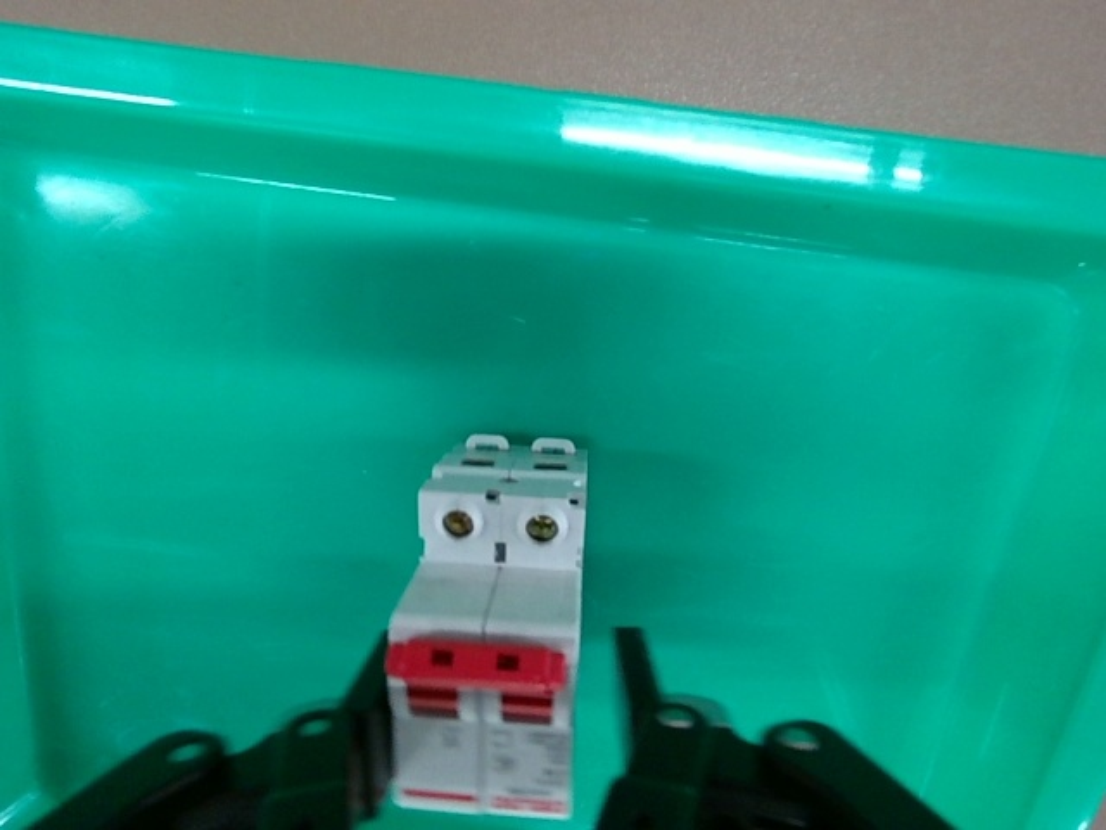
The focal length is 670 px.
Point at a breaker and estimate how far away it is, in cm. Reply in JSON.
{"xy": [486, 621], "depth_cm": 12.4}
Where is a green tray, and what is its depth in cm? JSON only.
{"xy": [816, 344], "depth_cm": 16.5}
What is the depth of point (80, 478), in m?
0.192
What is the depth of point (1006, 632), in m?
0.175
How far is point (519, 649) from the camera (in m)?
0.122
